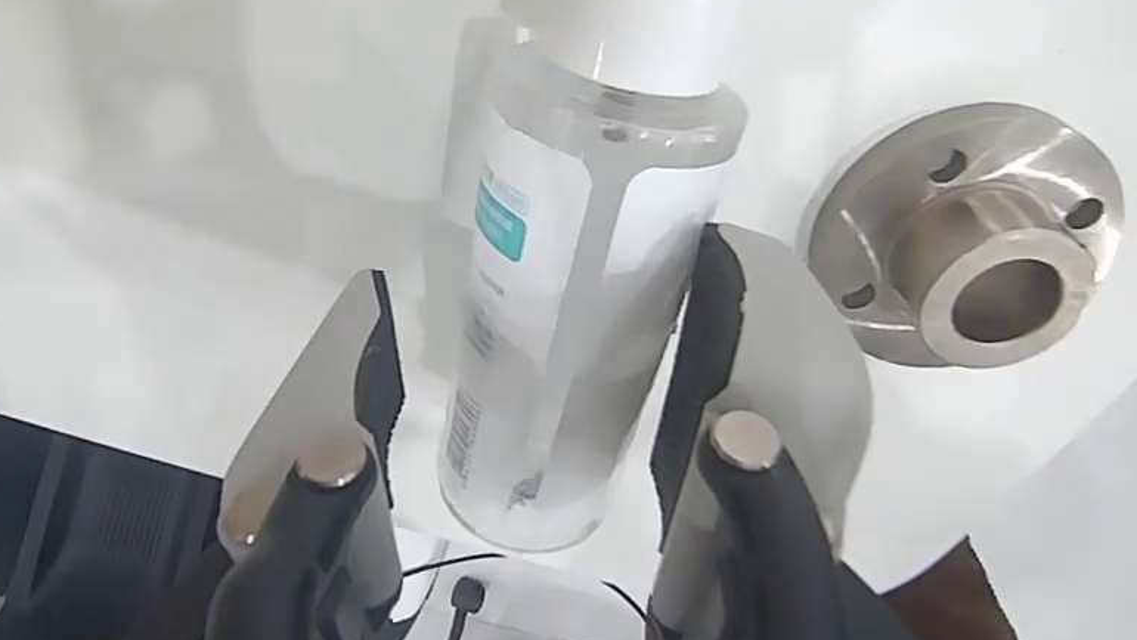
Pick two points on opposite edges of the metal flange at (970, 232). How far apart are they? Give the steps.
Real span ≈ 4.9 cm
Edge pixels: (903, 125), (1045, 351)
Apparent span = √((1045 − 903)² + (351 − 125)²) = 267 px
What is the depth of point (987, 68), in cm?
12.1
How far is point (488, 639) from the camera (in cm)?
132.4
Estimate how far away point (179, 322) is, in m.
0.170
